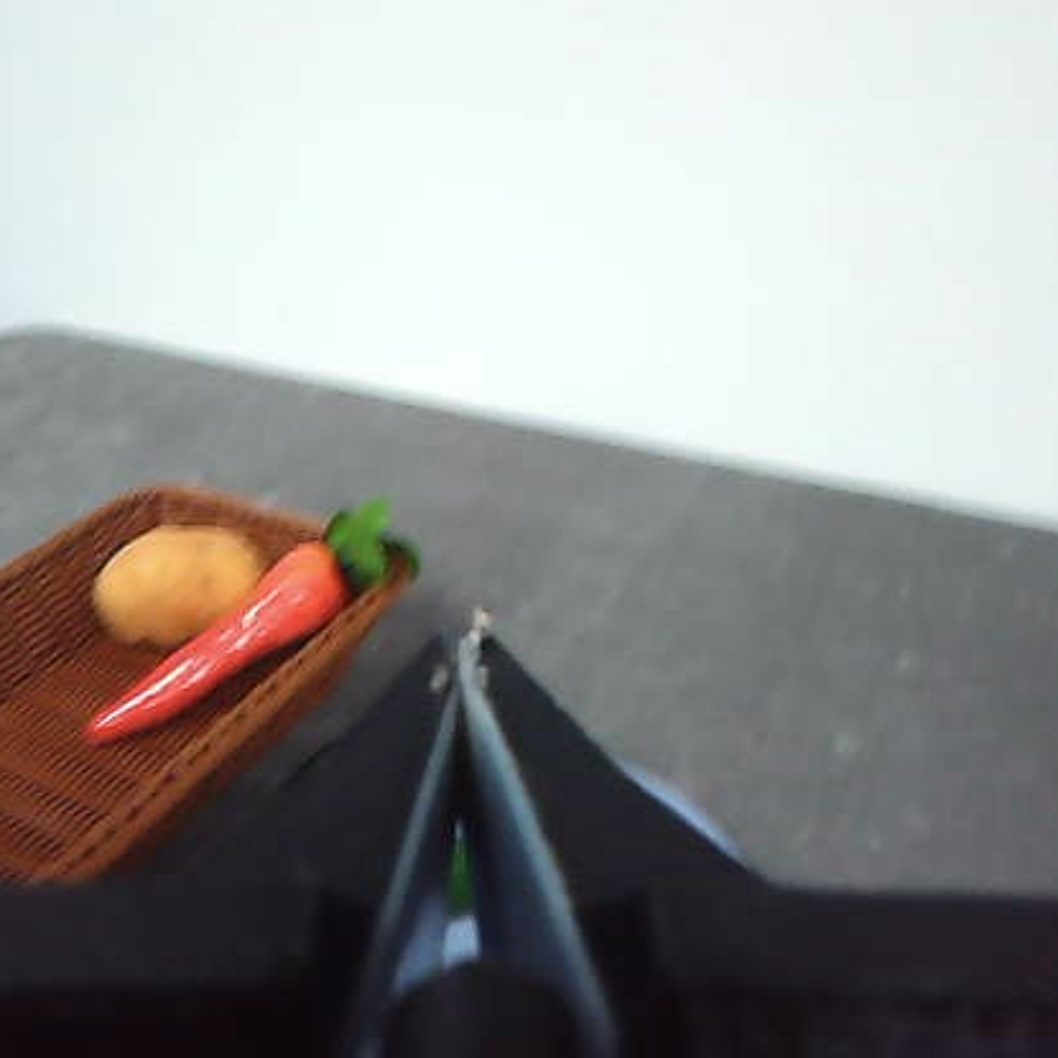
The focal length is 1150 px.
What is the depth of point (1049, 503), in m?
0.760
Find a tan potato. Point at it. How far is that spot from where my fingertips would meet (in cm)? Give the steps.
Where the fingertips would meet: at (470, 718), depth ~ 12.3 cm
Tan potato: at (172, 579), depth ~ 59.4 cm
Forward = object depth - fingertip depth = 59.4 - 12.3 = 47.1 cm
Right of the fingertips ~ -15.0 cm
Down from the fingertips ~ 4.1 cm
Total distance = sqrt(forward**2 + right**2 + down**2) = sqrt(47.1**2 + (-15.0)**2 + 4.1**2) = 49.6 cm
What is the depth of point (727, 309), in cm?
80.8
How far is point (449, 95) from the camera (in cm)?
83.6
